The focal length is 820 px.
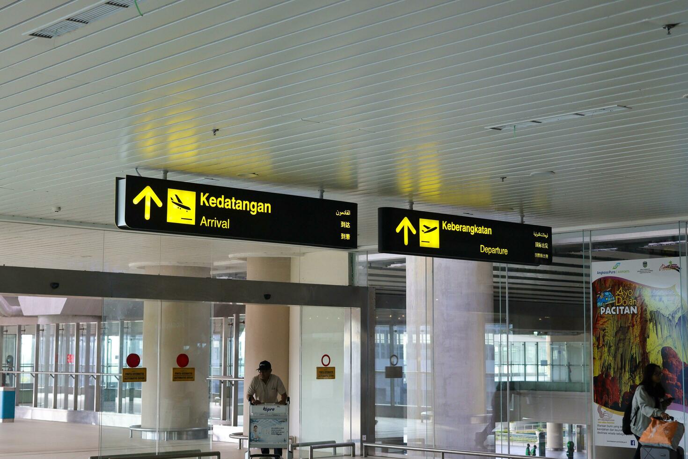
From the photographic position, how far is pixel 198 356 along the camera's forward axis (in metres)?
11.8

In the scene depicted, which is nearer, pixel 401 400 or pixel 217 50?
pixel 217 50

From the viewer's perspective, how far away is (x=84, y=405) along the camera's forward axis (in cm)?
2277

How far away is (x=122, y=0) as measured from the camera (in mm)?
4184

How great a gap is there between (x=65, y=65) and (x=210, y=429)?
7.83 m

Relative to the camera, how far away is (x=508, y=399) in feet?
42.2

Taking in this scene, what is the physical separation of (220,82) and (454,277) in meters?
8.75

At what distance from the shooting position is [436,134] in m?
6.91

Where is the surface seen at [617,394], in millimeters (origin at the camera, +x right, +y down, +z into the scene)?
(3928, 2369, 11719)

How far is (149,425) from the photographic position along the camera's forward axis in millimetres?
11180

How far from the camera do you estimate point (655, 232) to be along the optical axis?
1148 centimetres

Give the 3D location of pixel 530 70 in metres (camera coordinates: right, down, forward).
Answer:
(1.21, -1.02, 5.26)

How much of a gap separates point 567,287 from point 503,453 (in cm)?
271

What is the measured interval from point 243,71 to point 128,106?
124 centimetres

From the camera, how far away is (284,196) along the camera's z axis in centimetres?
782

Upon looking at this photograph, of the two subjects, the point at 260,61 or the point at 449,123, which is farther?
the point at 449,123

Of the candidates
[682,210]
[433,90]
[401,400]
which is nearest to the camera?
[433,90]

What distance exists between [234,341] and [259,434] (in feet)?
20.9

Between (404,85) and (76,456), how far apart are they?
38.0ft

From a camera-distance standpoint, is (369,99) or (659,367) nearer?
(369,99)

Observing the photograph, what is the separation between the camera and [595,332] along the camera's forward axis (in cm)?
1205

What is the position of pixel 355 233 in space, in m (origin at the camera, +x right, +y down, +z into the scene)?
(0.12, 0.05, 8.38)

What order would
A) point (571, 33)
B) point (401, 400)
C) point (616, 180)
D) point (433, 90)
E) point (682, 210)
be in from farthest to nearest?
point (401, 400), point (682, 210), point (616, 180), point (433, 90), point (571, 33)
